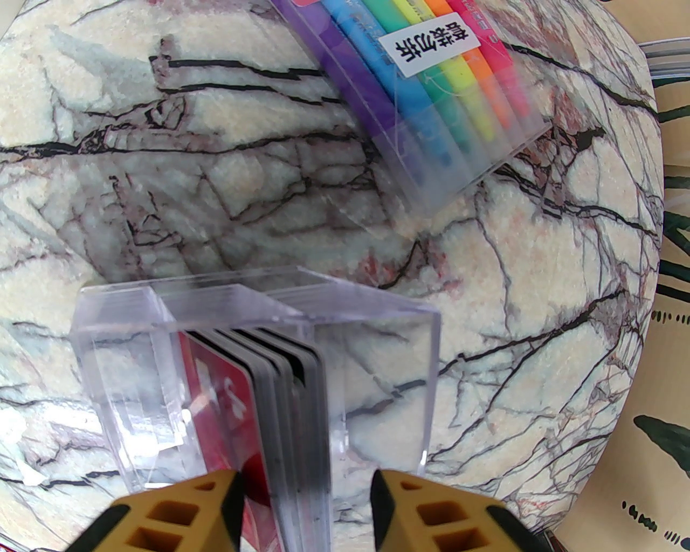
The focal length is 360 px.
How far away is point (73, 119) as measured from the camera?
11.1cm

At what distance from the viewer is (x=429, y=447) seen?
0.580ft

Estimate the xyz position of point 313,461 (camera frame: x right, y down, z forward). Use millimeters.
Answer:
(0, 44, 79)

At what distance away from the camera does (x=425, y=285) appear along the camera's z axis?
0.513 feet

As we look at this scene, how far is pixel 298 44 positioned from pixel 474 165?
0.088 m

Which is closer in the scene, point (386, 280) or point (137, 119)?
point (137, 119)

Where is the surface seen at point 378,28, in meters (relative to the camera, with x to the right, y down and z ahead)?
(0.027, -0.099, 0.115)

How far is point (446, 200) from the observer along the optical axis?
0.132 m

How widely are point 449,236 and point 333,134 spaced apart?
68 mm

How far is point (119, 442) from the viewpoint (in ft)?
0.457

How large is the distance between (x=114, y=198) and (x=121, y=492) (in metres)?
0.148

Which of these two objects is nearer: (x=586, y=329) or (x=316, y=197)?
(x=316, y=197)

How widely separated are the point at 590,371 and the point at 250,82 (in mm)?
293

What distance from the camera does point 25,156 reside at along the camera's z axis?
10.8 centimetres

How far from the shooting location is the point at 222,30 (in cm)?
11.7

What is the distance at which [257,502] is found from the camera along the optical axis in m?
0.082
